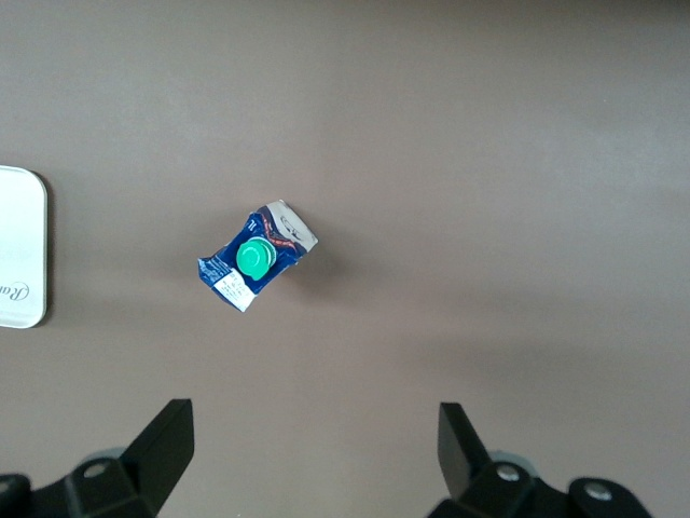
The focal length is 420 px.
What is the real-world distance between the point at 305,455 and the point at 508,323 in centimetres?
35.1

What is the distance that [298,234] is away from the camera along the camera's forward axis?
0.486m

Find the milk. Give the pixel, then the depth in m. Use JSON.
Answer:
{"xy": [258, 269], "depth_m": 0.360}

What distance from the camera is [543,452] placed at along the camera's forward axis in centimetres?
60.6

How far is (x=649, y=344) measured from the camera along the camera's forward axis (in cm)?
57.7

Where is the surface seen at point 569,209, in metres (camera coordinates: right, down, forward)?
(0.293, -0.067, 0.547)

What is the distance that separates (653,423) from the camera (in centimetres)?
59.7

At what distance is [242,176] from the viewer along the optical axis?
21.49 inches

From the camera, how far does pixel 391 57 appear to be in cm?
51.8

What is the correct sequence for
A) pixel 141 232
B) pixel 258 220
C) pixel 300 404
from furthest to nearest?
pixel 300 404, pixel 141 232, pixel 258 220

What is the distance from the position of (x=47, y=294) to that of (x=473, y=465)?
25.49 inches

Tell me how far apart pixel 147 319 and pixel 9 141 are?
29.2 cm

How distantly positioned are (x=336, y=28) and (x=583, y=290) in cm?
47.2

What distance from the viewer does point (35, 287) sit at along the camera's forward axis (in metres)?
0.568

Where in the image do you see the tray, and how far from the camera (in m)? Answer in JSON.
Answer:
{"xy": [22, 248], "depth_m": 0.558}

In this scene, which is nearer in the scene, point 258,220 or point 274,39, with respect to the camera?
point 258,220

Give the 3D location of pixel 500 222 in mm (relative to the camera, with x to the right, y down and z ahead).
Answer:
(203, -50, 551)

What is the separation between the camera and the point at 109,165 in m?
0.546

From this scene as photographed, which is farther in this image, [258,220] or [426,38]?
[426,38]
